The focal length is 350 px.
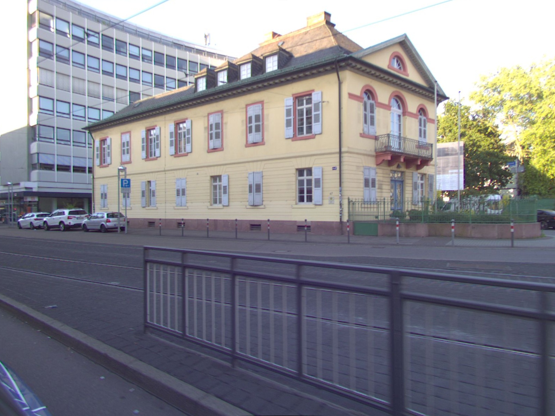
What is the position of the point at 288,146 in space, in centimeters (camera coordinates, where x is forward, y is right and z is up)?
(2005, 65, 345)

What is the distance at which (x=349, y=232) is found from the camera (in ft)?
47.8

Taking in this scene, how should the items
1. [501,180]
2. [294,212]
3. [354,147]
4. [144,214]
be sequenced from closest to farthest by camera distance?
[354,147]
[294,212]
[144,214]
[501,180]

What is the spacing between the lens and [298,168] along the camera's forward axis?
19.7 metres

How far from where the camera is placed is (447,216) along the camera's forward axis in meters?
16.3

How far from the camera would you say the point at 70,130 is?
43.0m

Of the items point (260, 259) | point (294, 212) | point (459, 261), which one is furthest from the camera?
point (294, 212)

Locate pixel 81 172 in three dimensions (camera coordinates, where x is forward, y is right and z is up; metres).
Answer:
(44.74, -24.99, 4.35)

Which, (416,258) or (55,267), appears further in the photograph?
(416,258)

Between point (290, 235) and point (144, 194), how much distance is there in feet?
48.0

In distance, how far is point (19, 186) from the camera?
4308cm

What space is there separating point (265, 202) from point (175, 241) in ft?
19.1

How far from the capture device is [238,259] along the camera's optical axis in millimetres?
9746

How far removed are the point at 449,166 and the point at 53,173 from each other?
48.6 meters

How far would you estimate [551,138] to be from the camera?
42940mm

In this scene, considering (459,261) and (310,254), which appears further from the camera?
(310,254)

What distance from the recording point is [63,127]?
139 feet

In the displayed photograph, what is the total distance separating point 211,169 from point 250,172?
11.6 ft

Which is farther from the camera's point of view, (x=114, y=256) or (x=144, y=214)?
(x=144, y=214)

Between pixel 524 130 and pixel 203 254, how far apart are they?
158ft

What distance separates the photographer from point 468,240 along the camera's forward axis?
47.7 feet

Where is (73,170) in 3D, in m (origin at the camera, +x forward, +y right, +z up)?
(43.32, -25.20, 4.55)

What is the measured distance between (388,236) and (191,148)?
49.6 ft
